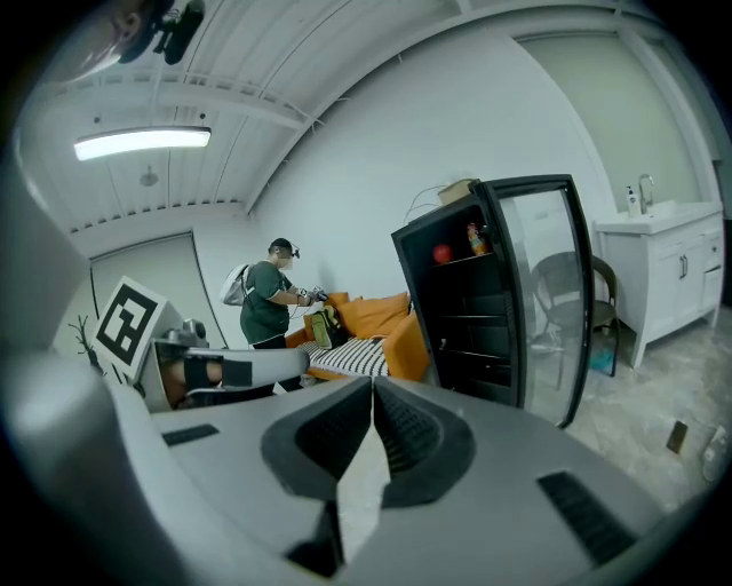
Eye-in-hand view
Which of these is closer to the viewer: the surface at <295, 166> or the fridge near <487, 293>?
fridge near <487, 293>

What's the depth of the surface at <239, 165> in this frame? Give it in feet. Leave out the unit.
5.7

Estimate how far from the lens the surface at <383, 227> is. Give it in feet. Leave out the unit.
4.5

